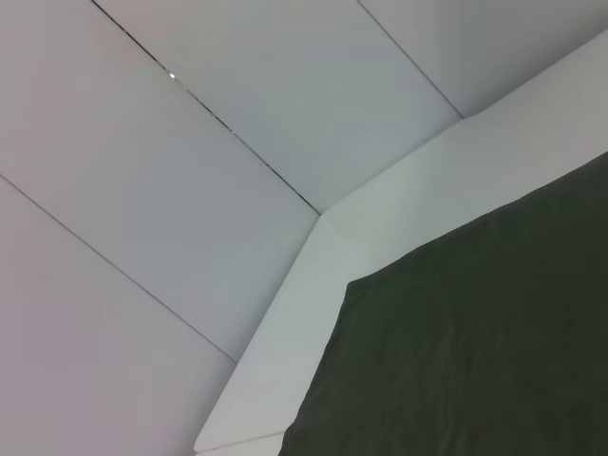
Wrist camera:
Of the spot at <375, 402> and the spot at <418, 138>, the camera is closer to the spot at <375, 402>.
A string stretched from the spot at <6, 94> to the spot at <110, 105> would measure 16 centimetres.
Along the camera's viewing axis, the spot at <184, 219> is 105 centimetres out.
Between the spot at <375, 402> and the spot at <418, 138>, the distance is 59 centimetres.
